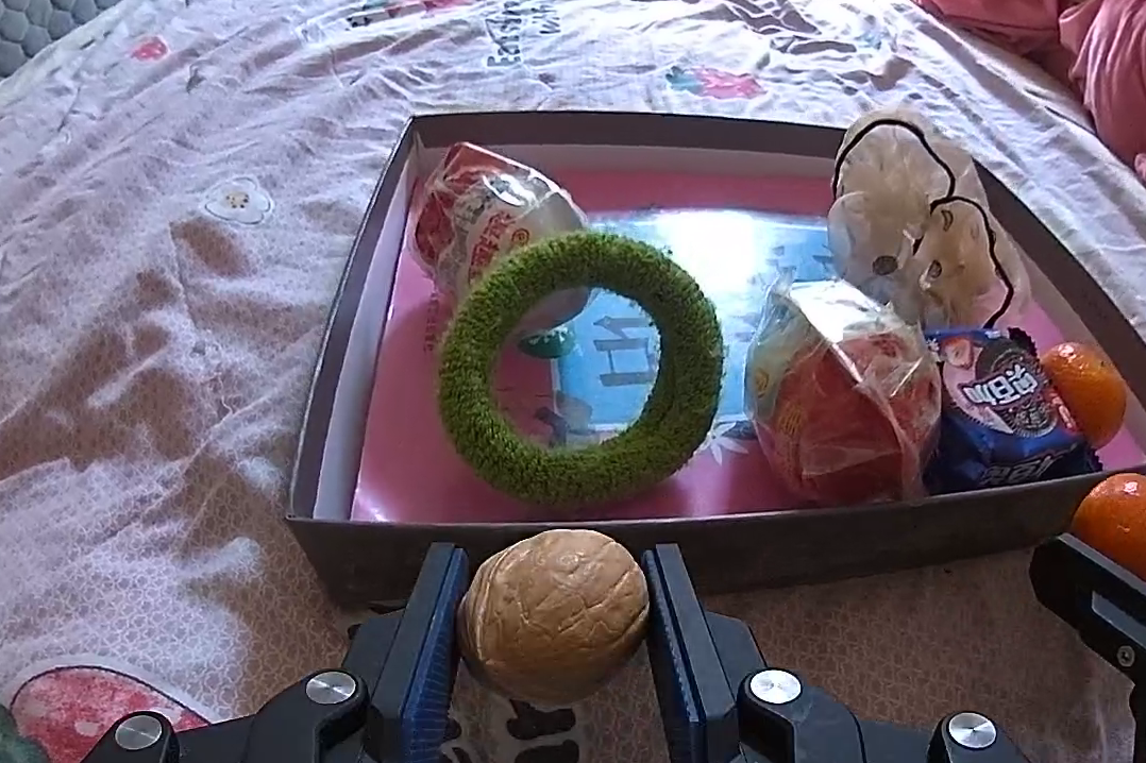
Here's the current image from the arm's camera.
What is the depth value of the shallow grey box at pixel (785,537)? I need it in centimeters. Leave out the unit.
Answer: 14.3
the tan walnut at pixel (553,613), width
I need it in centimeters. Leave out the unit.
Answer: 3.2
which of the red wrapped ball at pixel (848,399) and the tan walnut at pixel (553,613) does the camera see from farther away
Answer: red wrapped ball
